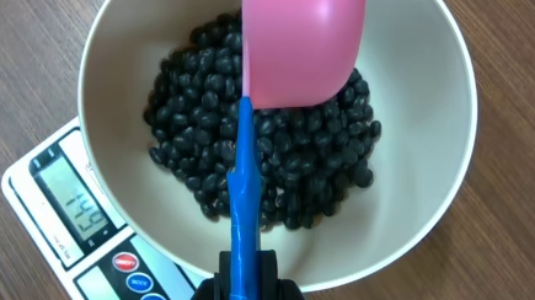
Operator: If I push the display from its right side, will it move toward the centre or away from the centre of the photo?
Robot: away from the centre
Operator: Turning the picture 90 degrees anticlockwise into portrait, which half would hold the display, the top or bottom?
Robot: bottom
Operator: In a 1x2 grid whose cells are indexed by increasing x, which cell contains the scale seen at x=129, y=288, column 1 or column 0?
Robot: column 0
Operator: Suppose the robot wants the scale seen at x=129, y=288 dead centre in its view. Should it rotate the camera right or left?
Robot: left
